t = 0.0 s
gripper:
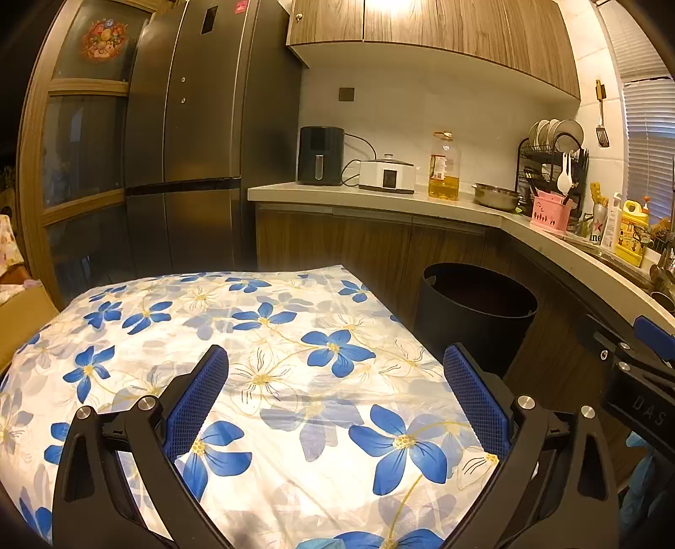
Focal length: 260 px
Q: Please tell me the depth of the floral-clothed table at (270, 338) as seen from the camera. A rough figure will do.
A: 355 millimeters
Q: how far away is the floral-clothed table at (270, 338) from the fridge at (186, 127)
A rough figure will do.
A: 931 millimeters
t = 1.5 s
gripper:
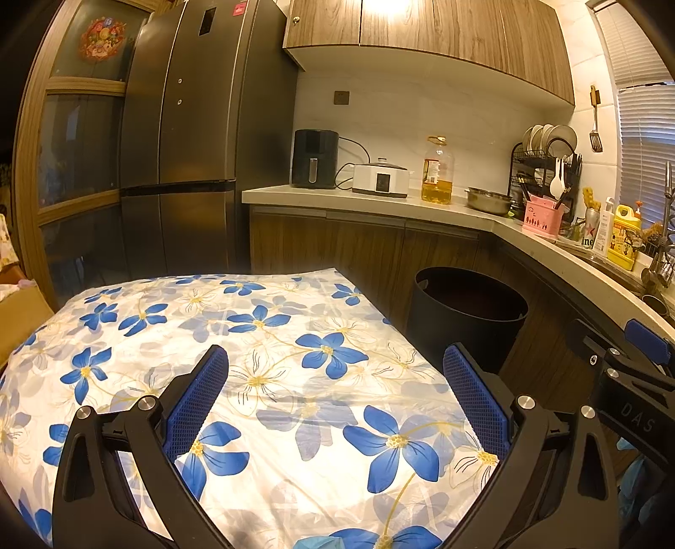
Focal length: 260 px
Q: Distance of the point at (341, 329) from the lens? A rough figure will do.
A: 422 millimeters
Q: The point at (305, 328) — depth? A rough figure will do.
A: 404 millimeters
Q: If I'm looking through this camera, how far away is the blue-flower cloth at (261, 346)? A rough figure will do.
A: 348 millimeters
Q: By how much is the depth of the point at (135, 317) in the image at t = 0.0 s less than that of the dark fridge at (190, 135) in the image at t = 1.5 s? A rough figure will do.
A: 423 millimeters
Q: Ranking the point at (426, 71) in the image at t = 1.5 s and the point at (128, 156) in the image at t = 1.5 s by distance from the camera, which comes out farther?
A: the point at (426, 71) in the image at t = 1.5 s
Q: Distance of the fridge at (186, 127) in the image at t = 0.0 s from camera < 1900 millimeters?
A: yes
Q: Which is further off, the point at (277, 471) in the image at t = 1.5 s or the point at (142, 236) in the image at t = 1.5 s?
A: the point at (142, 236) in the image at t = 1.5 s
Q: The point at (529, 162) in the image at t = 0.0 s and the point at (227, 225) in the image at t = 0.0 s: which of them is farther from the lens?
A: the point at (529, 162) in the image at t = 0.0 s
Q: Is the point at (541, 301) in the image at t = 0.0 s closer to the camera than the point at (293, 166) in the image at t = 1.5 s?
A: yes
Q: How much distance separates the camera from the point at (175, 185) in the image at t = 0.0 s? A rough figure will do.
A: 884 millimeters
